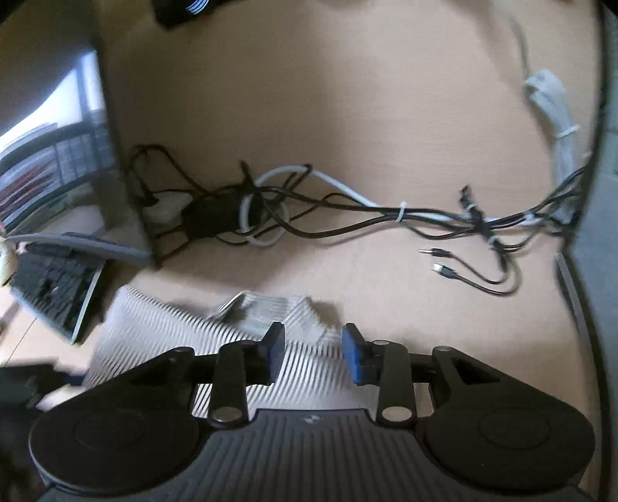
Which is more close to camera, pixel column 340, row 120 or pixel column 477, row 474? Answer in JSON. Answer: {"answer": "pixel column 477, row 474"}
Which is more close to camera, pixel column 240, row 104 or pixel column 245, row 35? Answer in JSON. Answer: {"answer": "pixel column 245, row 35"}
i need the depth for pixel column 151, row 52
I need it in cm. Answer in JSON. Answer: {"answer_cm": 27.2}
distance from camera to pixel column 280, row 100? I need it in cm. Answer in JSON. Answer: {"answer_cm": 29.6}
